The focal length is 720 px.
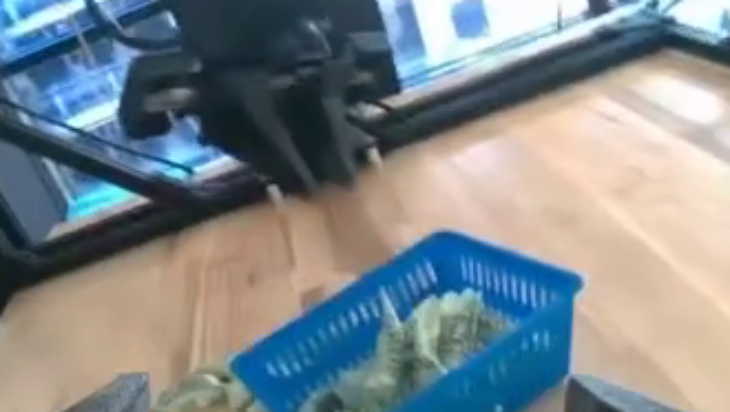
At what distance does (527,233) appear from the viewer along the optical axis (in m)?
0.530

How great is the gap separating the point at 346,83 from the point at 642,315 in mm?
230

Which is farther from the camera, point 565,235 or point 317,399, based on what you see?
point 565,235

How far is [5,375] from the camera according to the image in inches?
23.03

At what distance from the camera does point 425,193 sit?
2.136 ft

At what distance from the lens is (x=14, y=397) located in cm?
54.2

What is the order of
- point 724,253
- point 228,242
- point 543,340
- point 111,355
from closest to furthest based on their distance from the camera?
point 543,340 → point 724,253 → point 111,355 → point 228,242

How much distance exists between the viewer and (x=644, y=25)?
820mm

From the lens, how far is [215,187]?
767 mm

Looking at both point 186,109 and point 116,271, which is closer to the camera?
point 186,109

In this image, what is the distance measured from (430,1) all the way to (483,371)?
3124mm

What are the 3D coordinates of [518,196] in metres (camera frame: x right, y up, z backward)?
(0.121, 0.006, -0.589)

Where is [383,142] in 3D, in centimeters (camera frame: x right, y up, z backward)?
(1.8, 6.5, -77.8)

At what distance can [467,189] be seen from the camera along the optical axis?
629 millimetres

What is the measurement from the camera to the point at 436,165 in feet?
2.309

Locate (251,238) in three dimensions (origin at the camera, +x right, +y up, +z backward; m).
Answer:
(-0.110, -0.031, -0.685)

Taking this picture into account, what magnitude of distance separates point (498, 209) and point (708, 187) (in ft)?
0.480

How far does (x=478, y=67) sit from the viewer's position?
861 millimetres

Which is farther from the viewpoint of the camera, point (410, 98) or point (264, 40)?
point (410, 98)

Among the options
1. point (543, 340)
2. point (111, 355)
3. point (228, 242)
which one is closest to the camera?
point (543, 340)

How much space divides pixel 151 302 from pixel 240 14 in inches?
11.77

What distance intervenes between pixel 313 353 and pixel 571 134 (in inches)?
14.54

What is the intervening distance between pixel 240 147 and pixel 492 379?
0.649 ft
